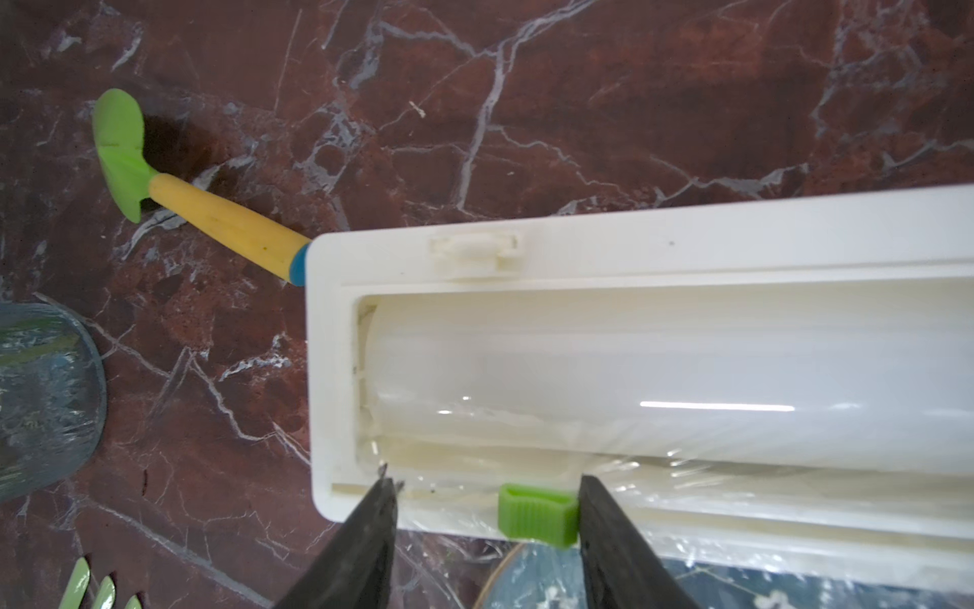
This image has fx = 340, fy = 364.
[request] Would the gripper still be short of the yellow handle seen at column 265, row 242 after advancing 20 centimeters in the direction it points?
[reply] no
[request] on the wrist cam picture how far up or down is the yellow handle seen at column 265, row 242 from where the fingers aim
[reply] up: 3.3 centimeters
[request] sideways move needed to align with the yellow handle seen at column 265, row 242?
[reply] left: 11.6 centimeters
